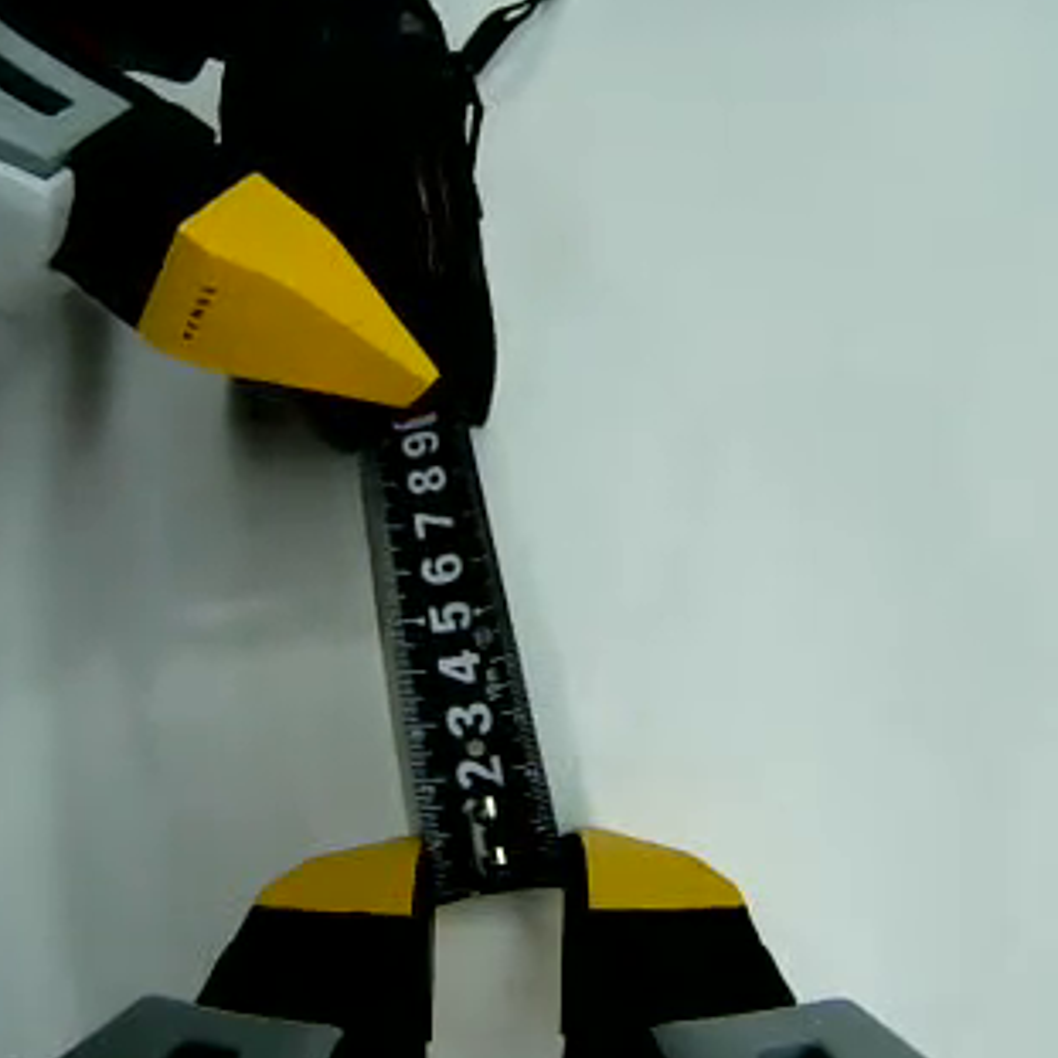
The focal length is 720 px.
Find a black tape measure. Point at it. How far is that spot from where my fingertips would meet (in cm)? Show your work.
Where the fingertips would meet: pixel (523, 809), depth ~ 12.5 cm
Black tape measure: pixel (488, 835), depth ~ 10.6 cm
Ahead = object depth - fingertip depth = 10.6 - 12.5 = -1.9 cm
Right of the fingertips ~ -0.6 cm
Down from the fingertips ~ -0.5 cm
Distance = sqrt(ahead**2 + right**2 + down**2) = sqrt((-1.9)**2 + (-0.6)**2 + (-0.5)**2) = 2.1 cm
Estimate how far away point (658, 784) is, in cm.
13.1
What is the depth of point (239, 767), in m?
0.140
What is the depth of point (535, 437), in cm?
16.7
